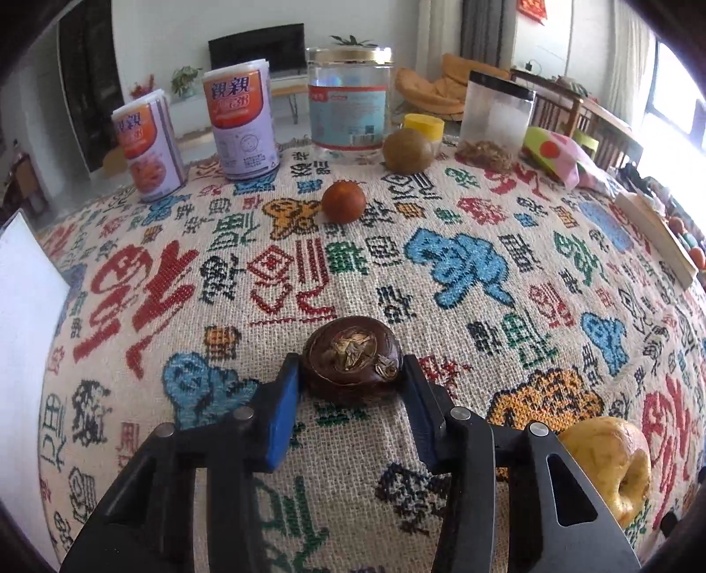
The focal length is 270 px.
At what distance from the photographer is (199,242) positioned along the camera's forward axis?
184mm

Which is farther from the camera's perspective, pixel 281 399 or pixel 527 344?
pixel 527 344

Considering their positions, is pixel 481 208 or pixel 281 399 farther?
pixel 481 208

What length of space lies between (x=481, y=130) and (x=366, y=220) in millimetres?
206

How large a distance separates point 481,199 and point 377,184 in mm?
99

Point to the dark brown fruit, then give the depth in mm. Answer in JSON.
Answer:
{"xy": [352, 359], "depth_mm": 106}

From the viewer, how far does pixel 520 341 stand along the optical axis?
0.430ft

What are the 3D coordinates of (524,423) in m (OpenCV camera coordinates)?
(0.086, 0.064, 0.101)

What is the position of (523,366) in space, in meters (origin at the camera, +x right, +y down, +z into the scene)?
(0.094, 0.040, 0.121)

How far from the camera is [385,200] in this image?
0.214 metres

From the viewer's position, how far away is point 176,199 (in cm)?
22.7

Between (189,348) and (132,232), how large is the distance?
168 millimetres

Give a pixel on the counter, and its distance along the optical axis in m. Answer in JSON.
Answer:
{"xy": [441, 273], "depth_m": 0.163}

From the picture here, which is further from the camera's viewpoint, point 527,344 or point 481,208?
point 481,208

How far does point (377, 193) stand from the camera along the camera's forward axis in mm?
222

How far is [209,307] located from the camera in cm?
14.7

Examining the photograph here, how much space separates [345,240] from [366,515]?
0.160 m

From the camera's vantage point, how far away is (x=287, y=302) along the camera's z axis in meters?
0.149

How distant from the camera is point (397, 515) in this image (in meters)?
0.082
